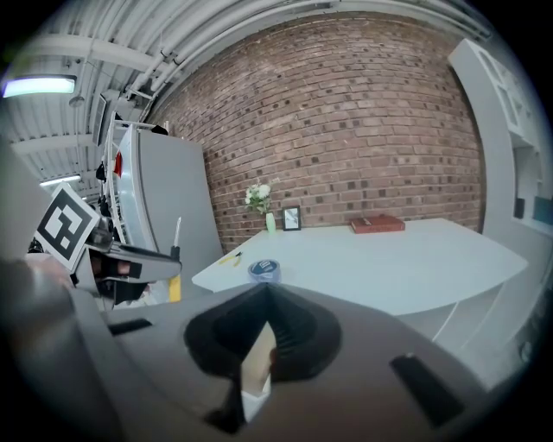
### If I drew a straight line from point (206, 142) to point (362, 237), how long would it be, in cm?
123.6 cm

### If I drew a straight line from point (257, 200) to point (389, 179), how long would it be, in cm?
77.0 cm

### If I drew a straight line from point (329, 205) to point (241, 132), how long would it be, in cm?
75.8 cm

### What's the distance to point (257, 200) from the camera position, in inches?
30.1 in

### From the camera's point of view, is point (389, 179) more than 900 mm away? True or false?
false

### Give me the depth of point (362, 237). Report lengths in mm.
507 mm

